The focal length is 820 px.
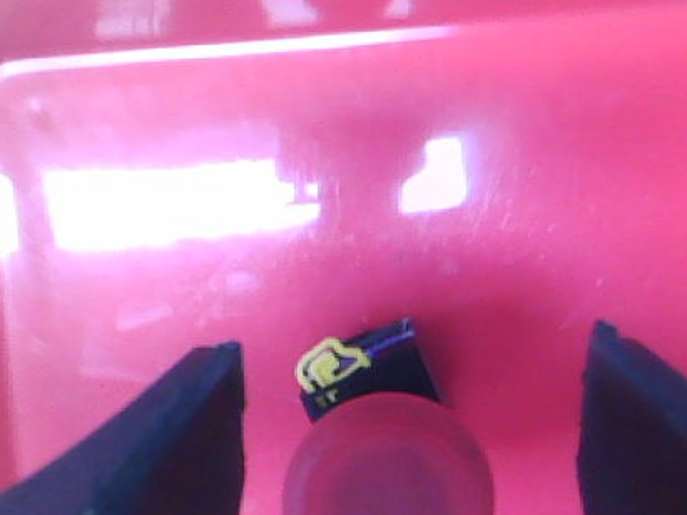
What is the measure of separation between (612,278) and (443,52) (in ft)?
0.249

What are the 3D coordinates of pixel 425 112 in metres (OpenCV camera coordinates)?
(0.022, -0.038, 0.214)

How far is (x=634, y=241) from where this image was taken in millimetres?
216

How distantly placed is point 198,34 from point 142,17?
0.048ft

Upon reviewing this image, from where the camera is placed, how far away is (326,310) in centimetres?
22.1

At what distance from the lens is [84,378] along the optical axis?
0.225 m

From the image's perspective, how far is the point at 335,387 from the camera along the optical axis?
0.188 m

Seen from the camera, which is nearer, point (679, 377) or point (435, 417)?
point (679, 377)

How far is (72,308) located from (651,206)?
0.510 ft

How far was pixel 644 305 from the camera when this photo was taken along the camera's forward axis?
21.8 cm

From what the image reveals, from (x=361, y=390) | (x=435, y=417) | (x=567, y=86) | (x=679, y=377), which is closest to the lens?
(x=679, y=377)

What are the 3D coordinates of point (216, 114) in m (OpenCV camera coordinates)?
(-0.033, -0.037, 0.216)

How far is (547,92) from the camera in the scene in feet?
0.698

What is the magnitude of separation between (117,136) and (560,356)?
13.1 centimetres

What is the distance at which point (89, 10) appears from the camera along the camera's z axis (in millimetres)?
197

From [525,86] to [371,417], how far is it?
0.347 ft

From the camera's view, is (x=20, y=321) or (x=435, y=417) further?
(x=20, y=321)

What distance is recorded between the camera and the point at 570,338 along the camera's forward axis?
22.0 centimetres

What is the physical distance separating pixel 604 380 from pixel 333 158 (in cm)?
13.1

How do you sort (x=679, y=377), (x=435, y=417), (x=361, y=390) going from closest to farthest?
(x=679, y=377)
(x=435, y=417)
(x=361, y=390)

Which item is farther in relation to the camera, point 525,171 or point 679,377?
point 525,171

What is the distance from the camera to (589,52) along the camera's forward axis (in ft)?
0.692

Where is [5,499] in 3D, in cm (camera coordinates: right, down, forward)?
(-2.7, 2.0, 7.1)
